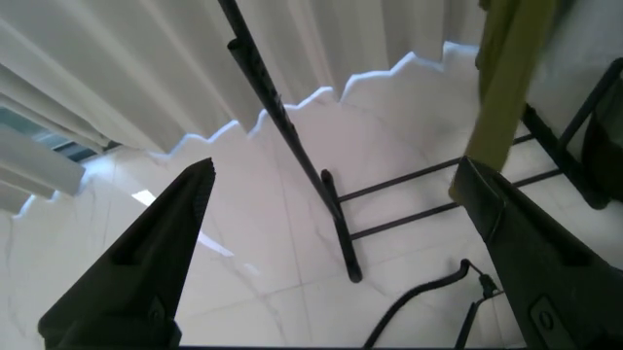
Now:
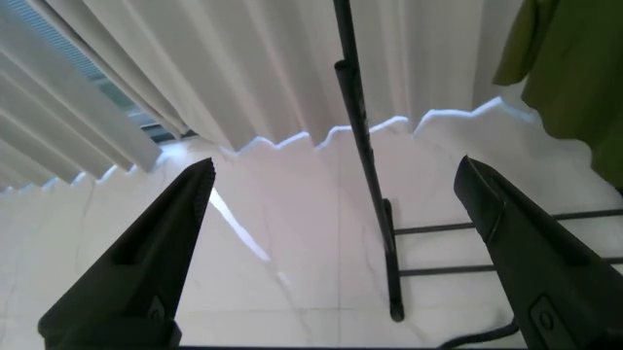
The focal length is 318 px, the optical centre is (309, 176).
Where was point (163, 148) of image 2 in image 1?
[85, 166]
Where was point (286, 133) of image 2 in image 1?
[215, 125]
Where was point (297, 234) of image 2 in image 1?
[247, 224]
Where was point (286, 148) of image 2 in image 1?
[219, 140]
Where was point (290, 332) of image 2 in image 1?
[259, 319]
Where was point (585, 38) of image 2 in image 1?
out of view
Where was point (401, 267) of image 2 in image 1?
[351, 231]
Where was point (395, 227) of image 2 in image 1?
[339, 195]
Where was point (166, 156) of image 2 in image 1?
[92, 173]
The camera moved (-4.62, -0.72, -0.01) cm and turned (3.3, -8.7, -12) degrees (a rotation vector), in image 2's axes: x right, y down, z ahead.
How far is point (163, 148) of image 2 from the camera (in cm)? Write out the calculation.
In image 1: (85, 166)
Lens distortion: small
Without the rotation = (85, 166) rotated by (-3.3, 8.7, 12) degrees = (155, 147)
Disparity in x = 155 - 163 = -8 px, too small to triangulate
Depth: about 171.4 cm
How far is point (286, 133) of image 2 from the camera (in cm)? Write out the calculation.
In image 1: (215, 125)
Lens distortion: small
Without the rotation = (215, 125) rotated by (-3.3, 8.7, 12) degrees = (276, 132)
Disparity in x = 276 - 286 = -10 px
Pixels from centre = 276 - 309 = -33 px
Depth = (focal length * move right - pixels from centre * move ahead) / disparity = (318 * (-4.62) - (-33) * (-0.01)) / (-10) = (-1469.16 - 0.33) / (-10) = -1469.49 / (-10) = 146.9 cm
